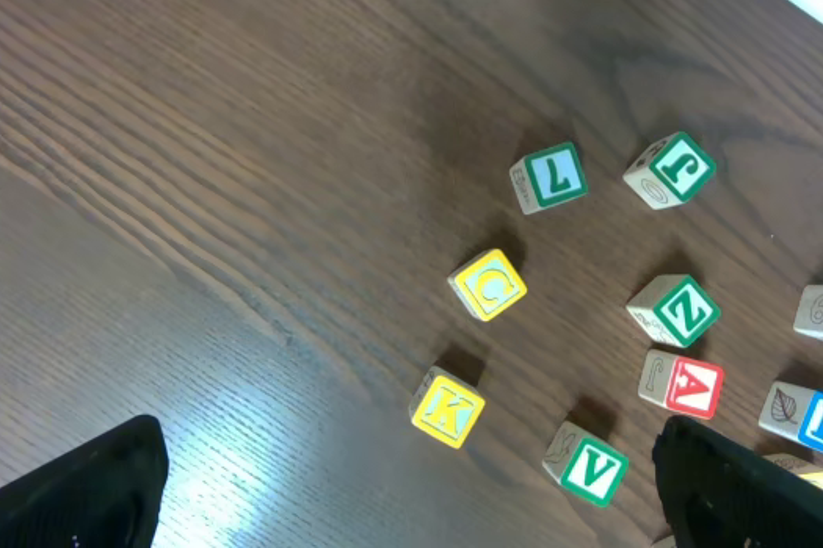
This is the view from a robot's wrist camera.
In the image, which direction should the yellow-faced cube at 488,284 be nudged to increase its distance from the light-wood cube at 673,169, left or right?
left

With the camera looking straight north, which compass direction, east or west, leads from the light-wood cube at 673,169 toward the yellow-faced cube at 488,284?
west

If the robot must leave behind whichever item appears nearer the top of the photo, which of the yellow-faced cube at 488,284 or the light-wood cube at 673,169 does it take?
the yellow-faced cube

